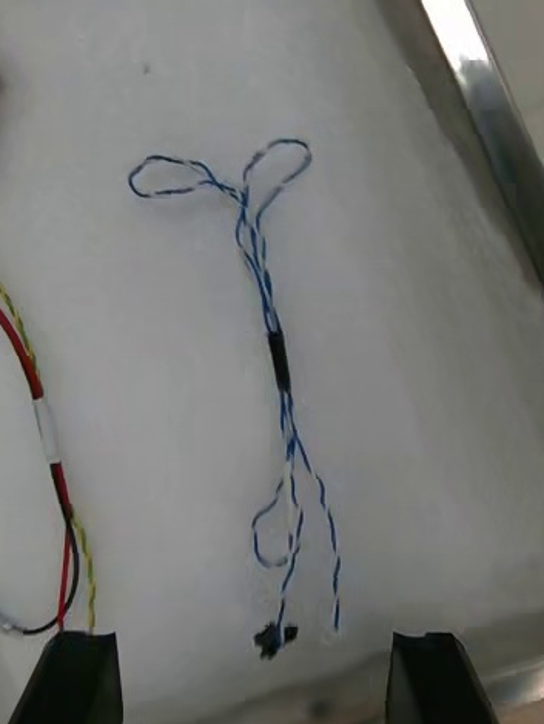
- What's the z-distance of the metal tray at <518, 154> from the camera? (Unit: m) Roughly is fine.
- 0.18m
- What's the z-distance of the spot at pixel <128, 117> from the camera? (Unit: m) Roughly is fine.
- 0.20m
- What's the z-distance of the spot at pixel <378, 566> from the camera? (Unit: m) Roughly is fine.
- 0.21m
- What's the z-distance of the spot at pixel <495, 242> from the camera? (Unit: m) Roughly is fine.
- 0.19m
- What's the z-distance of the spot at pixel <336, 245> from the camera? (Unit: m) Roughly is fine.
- 0.19m
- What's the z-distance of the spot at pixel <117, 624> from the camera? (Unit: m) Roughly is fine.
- 0.22m
